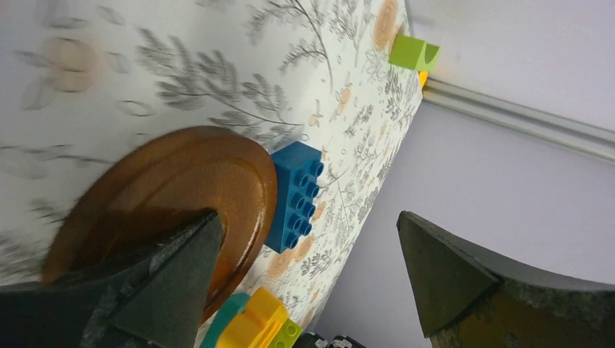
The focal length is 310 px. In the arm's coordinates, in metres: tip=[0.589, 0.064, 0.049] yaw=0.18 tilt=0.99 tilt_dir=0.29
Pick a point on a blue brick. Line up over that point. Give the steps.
Blue brick: at (297, 163)
Where the gripper would land: (260, 191)
Gap right in the picture ≈ 0.027 m
Gap up in the picture ≈ 0.001 m
Picture right, in the arm's axes = (cos(yaw), sin(yaw)) = (cos(0.18), sin(0.18)) = (0.984, 0.179)
Picture up, in the arm's axes = (-sin(yaw), cos(yaw)) = (-0.179, 0.984)
Move = gap right × picture right + gap up × picture up = 0.027 × (0.984, 0.179) + 0.001 × (-0.179, 0.984) = (0.026, 0.006) m
Goal = tip + move = (0.589, 0.064) + (0.026, 0.006) = (0.615, 0.070) m
Length of the move = √(0.026² + 0.006²) = 0.027 m
Lined up before the move (within 0.02 m)? 0.027 ≥ 0.02, so no
